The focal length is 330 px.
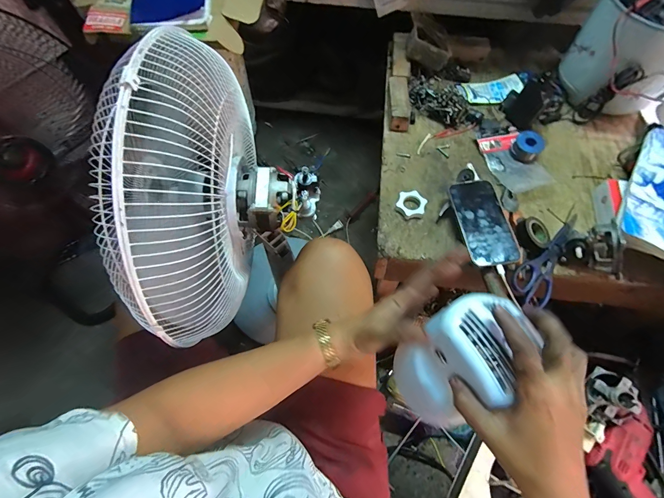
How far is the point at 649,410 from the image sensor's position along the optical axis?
0.637 metres

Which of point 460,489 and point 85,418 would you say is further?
point 460,489

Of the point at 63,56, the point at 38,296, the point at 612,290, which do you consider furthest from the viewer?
the point at 38,296

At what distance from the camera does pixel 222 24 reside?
0.658m

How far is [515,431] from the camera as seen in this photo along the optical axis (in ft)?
0.880

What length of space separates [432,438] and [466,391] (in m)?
0.519

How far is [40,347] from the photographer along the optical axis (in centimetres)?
90.2

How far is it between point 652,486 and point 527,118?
71.7cm

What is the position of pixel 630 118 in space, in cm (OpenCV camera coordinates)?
(65.0, -28.5, 70.7)

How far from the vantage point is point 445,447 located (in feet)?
2.333

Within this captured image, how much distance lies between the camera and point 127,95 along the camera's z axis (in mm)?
281

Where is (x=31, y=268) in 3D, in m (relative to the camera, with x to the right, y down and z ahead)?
(-0.833, 0.055, 0.904)

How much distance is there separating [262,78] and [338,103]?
0.855 feet

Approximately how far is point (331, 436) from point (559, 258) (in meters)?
0.461

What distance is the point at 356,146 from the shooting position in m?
1.103

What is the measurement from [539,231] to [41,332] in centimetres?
125.4

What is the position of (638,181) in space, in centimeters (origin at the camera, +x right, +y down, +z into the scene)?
(50.6, -11.1, 53.6)

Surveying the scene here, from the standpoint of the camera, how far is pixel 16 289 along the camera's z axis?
90.1cm

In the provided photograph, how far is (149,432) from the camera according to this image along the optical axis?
11.92 inches

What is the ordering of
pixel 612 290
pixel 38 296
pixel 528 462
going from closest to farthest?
pixel 528 462
pixel 612 290
pixel 38 296

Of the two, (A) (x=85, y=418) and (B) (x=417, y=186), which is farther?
(B) (x=417, y=186)

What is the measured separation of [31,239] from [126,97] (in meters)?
0.725
